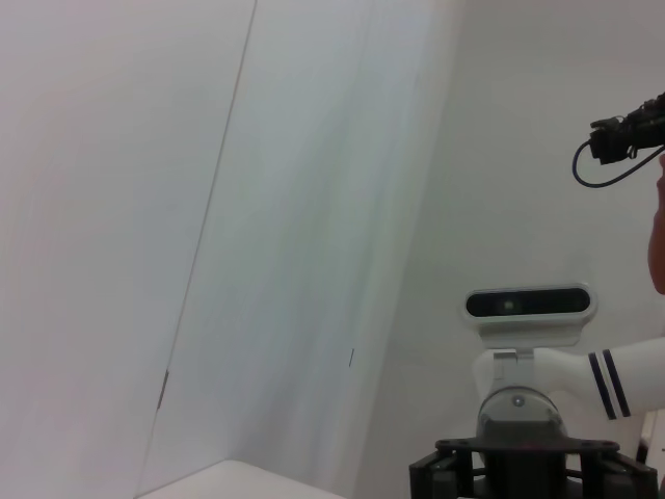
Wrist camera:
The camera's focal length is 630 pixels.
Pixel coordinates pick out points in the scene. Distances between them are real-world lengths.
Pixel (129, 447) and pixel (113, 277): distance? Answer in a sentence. From pixel (129, 447) to pixel (113, 277) it is 20.6cm.
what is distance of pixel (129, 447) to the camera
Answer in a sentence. The depth of pixel (129, 447) is 68.5cm.
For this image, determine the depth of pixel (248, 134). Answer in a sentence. The distance from the camera to pixel (248, 134) is 77.3cm.
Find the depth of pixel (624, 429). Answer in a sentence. The camera is separated from pixel (624, 429) by 163.9cm.
